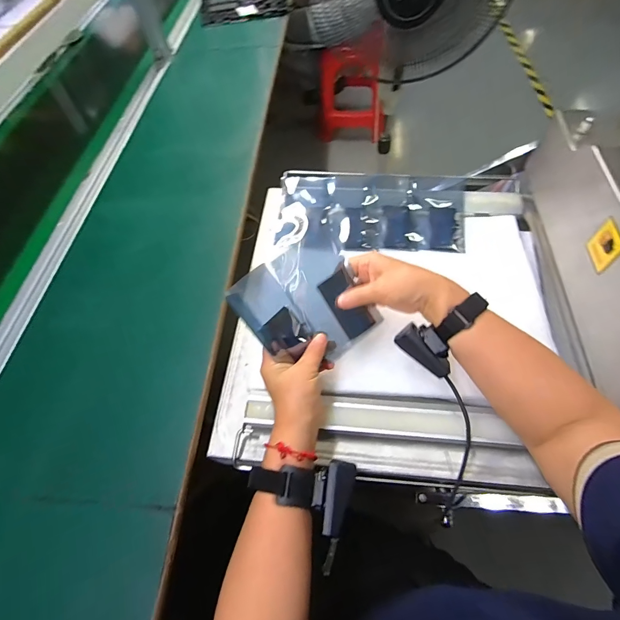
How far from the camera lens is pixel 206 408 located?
1.537 ft

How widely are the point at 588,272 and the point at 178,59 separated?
1062mm

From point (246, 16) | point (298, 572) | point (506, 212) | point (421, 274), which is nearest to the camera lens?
point (298, 572)

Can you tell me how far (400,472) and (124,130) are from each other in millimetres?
867

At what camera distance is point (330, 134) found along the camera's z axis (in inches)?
72.99

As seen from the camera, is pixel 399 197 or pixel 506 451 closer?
pixel 506 451

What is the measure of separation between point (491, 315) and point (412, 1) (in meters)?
0.70

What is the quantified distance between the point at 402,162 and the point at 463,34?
0.45 metres

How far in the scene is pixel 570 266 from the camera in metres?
0.46

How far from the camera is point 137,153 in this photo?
746mm

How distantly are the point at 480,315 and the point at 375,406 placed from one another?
0.547ft

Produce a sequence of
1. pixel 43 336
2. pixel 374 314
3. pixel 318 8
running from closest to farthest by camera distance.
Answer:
pixel 374 314
pixel 43 336
pixel 318 8

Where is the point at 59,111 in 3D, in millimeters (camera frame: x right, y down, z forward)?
(-774, -613, 1087)

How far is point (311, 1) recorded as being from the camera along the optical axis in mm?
1409

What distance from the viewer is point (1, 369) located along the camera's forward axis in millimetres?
491

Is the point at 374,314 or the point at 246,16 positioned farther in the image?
the point at 246,16

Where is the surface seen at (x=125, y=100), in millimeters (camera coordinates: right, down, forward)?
(-453, -515, 866)

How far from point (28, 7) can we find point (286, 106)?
1.25m

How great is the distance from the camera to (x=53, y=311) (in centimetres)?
55.0

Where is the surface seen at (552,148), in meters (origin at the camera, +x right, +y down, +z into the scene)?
(0.363, -0.242, 0.525)

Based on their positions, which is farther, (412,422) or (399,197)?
(399,197)

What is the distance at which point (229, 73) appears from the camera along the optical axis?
0.94 metres

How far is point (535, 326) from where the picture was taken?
18.87 inches
